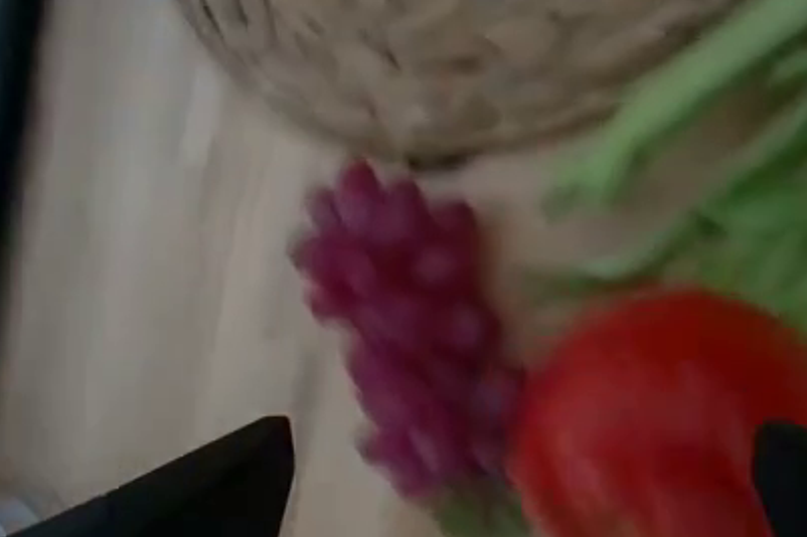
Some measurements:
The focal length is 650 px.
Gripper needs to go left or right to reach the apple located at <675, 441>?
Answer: right
